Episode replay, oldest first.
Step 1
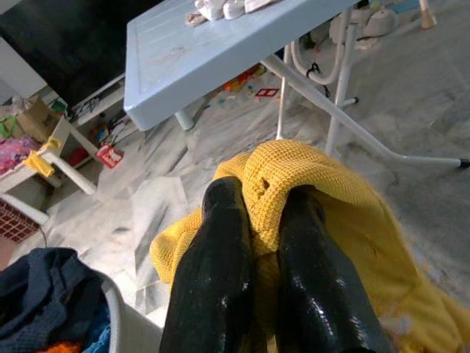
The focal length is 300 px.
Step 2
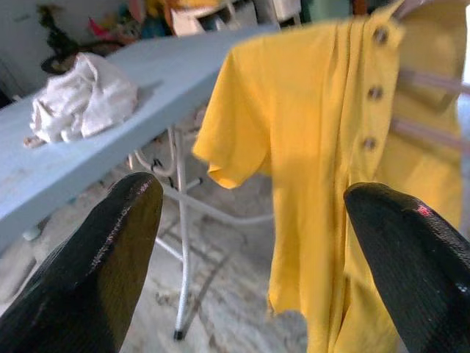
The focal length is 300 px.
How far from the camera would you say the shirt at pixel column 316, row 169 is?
Approx. 32.6 centimeters
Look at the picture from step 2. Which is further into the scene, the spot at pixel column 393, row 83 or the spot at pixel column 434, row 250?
The spot at pixel column 393, row 83
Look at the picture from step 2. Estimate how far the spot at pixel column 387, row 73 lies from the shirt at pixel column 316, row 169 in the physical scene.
Approx. 12.0 centimeters
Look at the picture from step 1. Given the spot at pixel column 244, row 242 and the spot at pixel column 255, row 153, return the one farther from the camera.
The spot at pixel column 255, row 153
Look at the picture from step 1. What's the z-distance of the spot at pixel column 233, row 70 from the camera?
Approx. 43.8 centimeters
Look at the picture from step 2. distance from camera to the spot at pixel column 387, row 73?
Approx. 24.1 centimeters
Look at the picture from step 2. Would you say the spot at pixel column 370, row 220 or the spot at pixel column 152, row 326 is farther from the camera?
The spot at pixel column 152, row 326
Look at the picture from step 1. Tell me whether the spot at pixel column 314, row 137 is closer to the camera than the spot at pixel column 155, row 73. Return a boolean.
False
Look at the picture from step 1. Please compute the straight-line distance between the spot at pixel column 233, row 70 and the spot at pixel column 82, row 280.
Approx. 37.9 centimeters
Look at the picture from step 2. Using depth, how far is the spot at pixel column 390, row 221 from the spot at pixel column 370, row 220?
Approx. 1.0 centimeters
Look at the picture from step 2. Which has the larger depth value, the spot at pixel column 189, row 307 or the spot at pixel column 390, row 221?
The spot at pixel column 189, row 307
